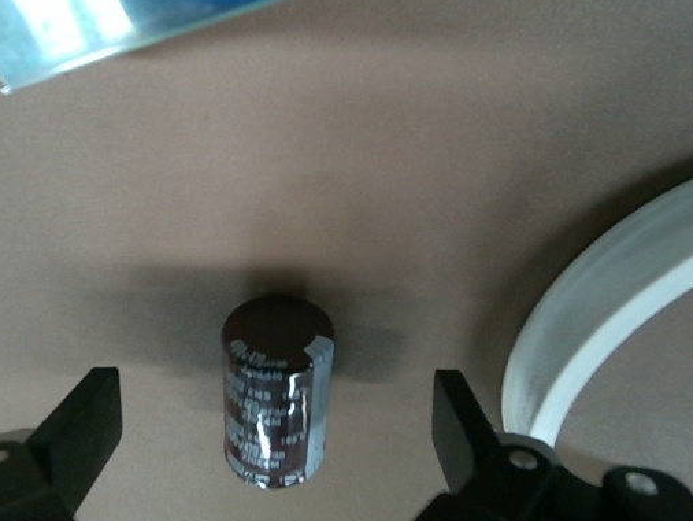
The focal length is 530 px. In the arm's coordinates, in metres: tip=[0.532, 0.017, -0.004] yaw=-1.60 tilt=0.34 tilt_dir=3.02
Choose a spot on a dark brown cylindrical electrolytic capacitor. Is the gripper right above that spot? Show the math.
Dark brown cylindrical electrolytic capacitor: pixel (274, 410)
Spot straight below the gripper: (276, 398)
Offset right in the image ≈ 0.002 m
Offset up in the image ≈ 0.020 m (measured in the arm's xy plane; from this camera angle, the point appears below the landing spot)
Image right, in the arm's axes = (cos(yaw), sin(yaw)) = (cos(-1.60), sin(-1.60)) = (-0.029, -1.000)
Image up, in the arm's axes = (-sin(yaw), cos(yaw)) = (1.000, -0.029)
Move = offset right * image right + offset up * image up = 0.002 * (-0.029, -1.000) + 0.020 * (1.000, -0.029) = (0.020, -0.003) m
New position = tip + move = (0.532, 0.017) + (0.020, -0.003) = (0.552, 0.014) m
Distance to move = sqrt(0.020^2 + (-0.003)^2) = 0.02022 m
Lined up (within 0.02 m)? 0.02022 >= 0.02, so no
